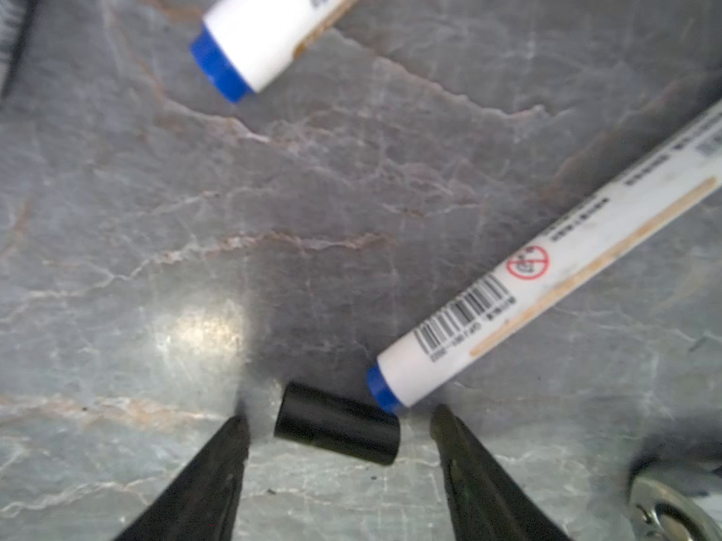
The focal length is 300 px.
depth at the black pen cap at x=336, y=429 (m) = 0.09
left or right the blue end plug at x=384, y=390 = right
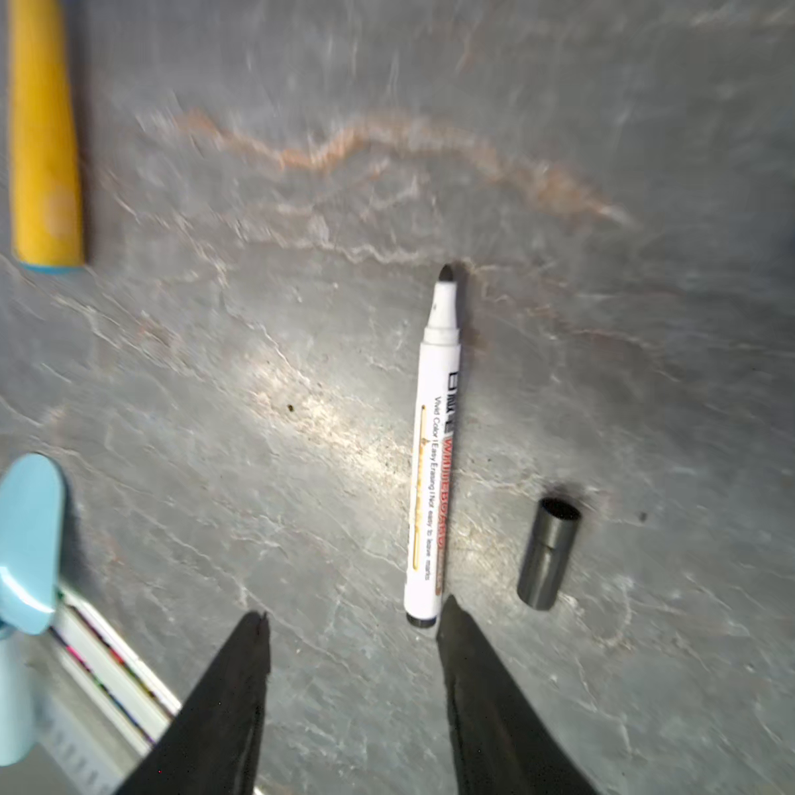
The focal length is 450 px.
depth at the bare pen at x=434, y=448 (m) = 0.15
left or right the bare pen at x=434, y=448 = right
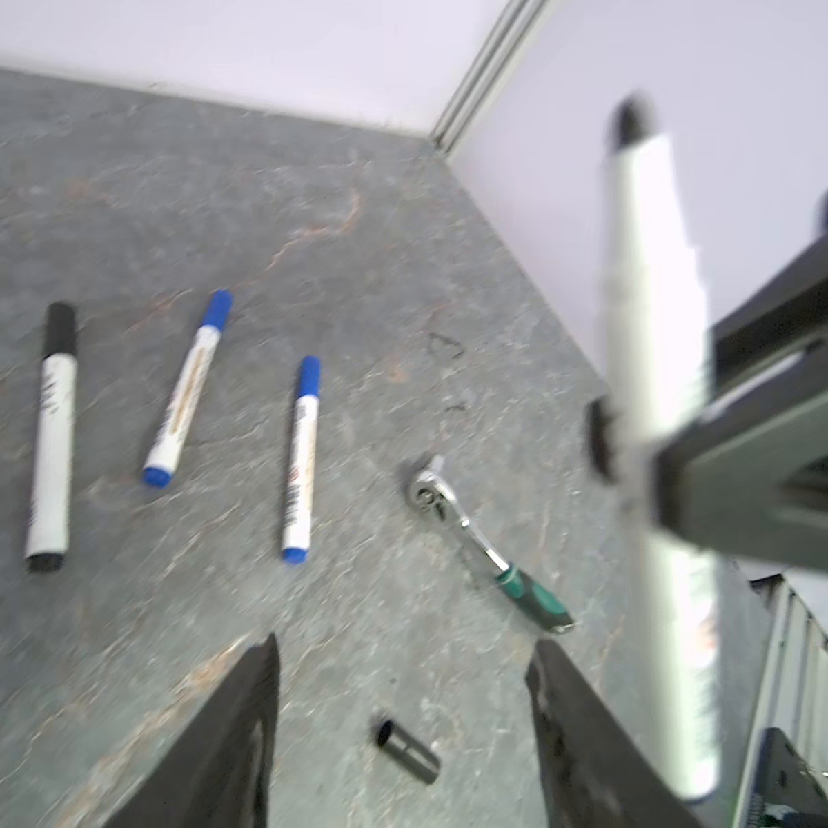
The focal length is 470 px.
depth at the green-handled ratchet at x=493, y=549 (m) = 0.33
left or right the green-handled ratchet at x=493, y=549 = right
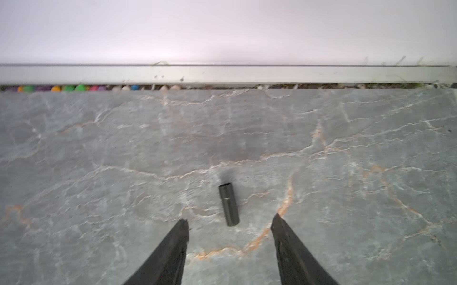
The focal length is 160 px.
depth at the black cap at x=229, y=205 (m) = 0.15
